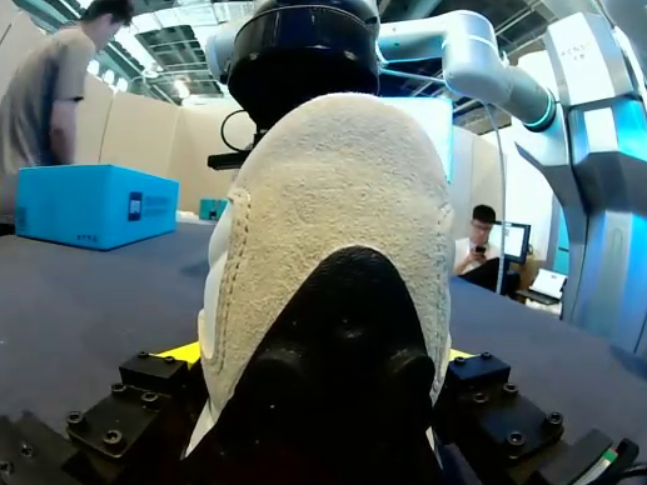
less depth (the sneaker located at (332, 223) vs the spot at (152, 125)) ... sneaker located at (332, 223)
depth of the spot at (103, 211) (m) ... 0.311
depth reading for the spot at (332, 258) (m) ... 0.063
